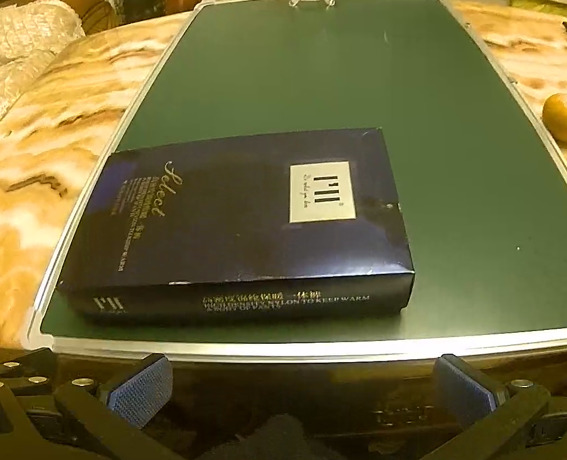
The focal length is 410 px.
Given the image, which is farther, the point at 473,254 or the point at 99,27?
the point at 99,27

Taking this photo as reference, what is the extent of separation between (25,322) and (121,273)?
0.149 m

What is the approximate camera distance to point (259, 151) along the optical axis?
367mm

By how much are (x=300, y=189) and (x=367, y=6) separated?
651 millimetres

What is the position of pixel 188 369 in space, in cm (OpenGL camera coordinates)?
(-7.6, -11.0, -31.0)

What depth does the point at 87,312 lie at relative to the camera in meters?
0.317

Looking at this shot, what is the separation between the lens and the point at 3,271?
410 millimetres

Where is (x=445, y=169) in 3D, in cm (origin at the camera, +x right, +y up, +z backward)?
(17.5, 6.8, -42.1)

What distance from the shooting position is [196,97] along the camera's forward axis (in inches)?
22.49

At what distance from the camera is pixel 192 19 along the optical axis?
0.819 metres

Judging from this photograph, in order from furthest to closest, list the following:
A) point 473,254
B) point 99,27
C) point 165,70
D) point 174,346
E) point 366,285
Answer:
point 99,27 > point 165,70 > point 473,254 > point 174,346 > point 366,285

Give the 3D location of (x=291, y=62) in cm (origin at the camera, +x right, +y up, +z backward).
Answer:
(1.1, 26.3, -61.3)

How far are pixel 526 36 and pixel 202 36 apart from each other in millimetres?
673

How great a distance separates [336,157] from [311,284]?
0.124 meters

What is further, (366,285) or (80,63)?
(80,63)

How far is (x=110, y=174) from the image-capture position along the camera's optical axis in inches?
14.78

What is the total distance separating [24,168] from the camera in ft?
1.795

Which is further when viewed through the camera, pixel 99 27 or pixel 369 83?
pixel 99 27

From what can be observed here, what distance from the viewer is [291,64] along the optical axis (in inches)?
23.89

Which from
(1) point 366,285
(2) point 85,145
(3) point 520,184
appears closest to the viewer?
(1) point 366,285

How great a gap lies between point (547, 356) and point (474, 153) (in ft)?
0.816

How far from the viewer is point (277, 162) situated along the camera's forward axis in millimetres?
354

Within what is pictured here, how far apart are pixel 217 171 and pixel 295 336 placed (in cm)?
15.6
